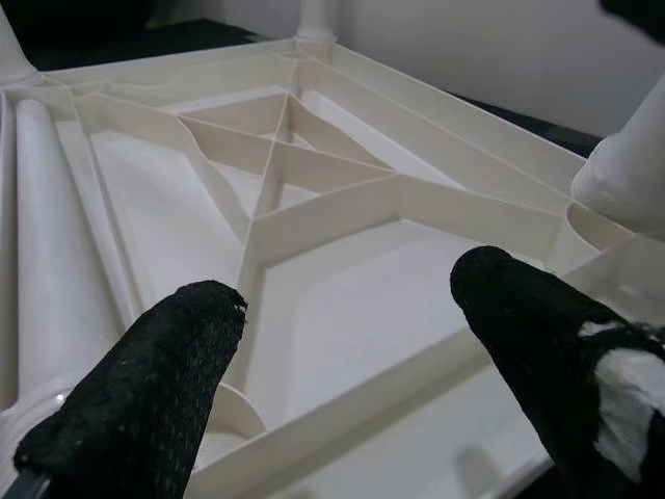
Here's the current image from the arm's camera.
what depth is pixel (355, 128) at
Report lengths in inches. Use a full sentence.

Looking through the camera, pixel (355, 128) is about 15.1 inches away.

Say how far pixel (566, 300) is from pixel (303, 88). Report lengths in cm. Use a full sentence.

Taking depth into account, pixel (566, 300) and pixel (303, 88) are 43.1 centimeters apart.

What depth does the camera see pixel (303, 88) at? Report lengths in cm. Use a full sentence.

The estimated depth of pixel (303, 88) from the camera is 45.4 centimeters.

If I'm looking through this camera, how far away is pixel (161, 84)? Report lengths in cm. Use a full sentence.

Relative to the camera, pixel (161, 84) sits at a depth of 43.4 centimeters.

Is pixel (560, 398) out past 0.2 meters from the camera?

No

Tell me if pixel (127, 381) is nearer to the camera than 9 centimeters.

Yes

